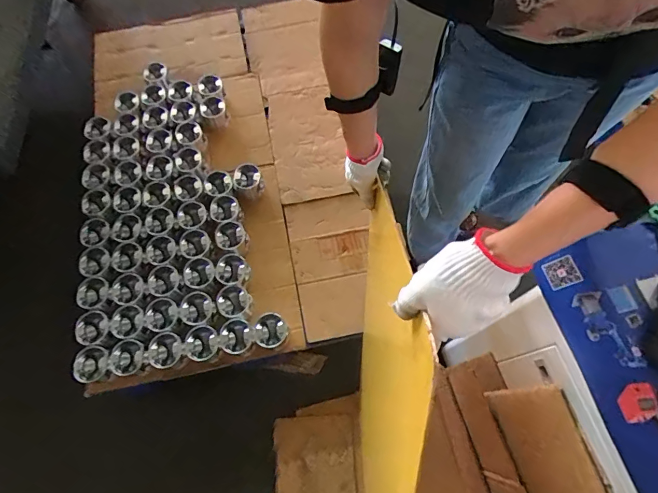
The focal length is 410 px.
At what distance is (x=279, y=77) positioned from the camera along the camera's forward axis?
1282 millimetres

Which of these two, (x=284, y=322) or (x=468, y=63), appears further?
(x=284, y=322)

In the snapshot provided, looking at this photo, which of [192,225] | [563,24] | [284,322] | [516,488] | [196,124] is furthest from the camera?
[196,124]

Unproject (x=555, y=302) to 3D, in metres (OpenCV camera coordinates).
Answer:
(0.248, 0.061, 0.445)

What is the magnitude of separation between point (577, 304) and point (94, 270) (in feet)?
3.35

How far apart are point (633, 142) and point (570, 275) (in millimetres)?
180

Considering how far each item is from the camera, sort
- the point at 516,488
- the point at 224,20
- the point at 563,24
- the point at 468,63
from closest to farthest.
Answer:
the point at 563,24, the point at 468,63, the point at 516,488, the point at 224,20

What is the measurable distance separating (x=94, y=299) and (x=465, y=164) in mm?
902

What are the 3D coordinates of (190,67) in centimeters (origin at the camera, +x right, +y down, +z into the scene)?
(-43.1, -55.8, 126.1)

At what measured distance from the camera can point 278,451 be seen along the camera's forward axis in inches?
40.26

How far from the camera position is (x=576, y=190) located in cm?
31.2

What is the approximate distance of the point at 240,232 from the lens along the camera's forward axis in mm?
1045

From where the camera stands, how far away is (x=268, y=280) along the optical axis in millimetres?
1034

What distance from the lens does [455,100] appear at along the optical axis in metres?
0.57

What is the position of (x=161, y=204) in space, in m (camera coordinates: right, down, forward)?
(-0.444, -0.111, 1.072)

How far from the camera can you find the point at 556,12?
0.914 feet

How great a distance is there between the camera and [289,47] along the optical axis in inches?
52.24

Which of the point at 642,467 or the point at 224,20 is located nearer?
the point at 642,467

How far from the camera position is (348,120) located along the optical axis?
1.923 ft

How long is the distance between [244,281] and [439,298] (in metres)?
0.71

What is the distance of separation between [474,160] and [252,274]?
609 millimetres

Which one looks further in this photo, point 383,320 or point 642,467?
point 383,320

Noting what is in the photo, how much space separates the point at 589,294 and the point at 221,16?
141.4cm
